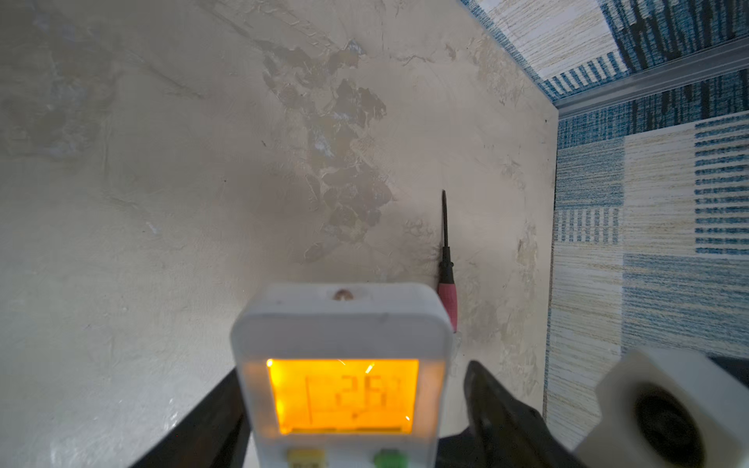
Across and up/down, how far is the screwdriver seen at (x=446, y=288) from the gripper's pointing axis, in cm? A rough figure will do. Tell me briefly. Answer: The gripper should go 11 centimetres right and 12 centimetres down.
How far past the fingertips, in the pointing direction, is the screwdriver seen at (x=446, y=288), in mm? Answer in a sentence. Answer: The screwdriver seen at (x=446, y=288) lies ahead of the gripper tips, along the gripper axis, by 190 millimetres.
